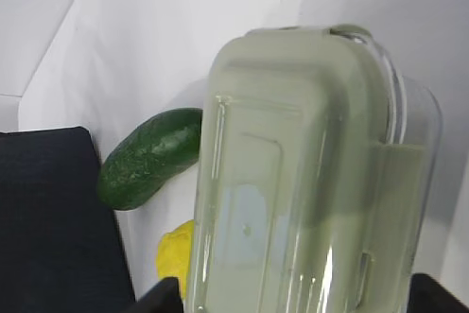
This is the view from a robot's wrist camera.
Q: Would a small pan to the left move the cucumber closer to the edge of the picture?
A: No.
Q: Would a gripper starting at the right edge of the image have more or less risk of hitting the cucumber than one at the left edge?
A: Less.
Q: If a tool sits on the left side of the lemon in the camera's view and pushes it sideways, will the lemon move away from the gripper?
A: No.
